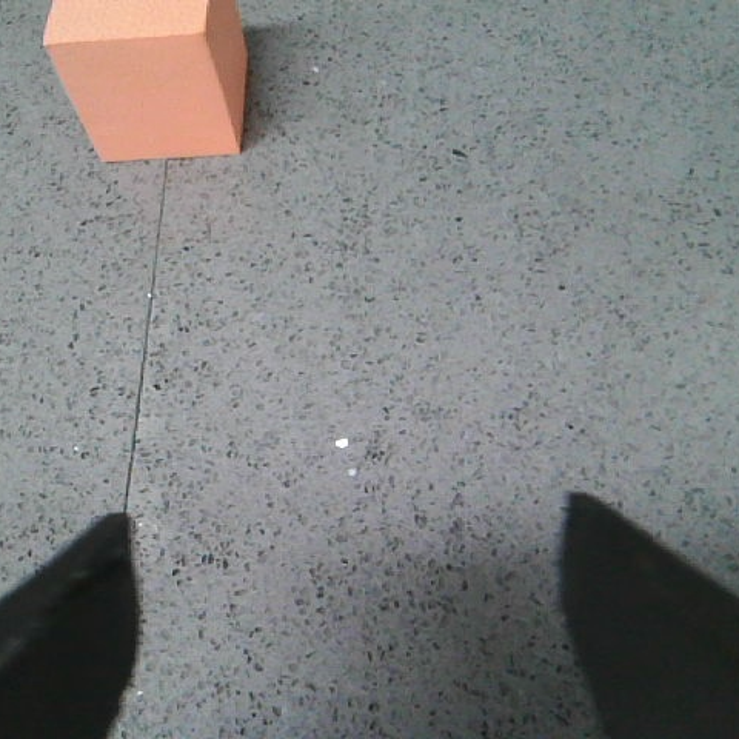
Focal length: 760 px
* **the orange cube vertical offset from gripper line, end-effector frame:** 6.9 cm up
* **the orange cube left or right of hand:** left
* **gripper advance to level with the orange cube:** 20.5 cm
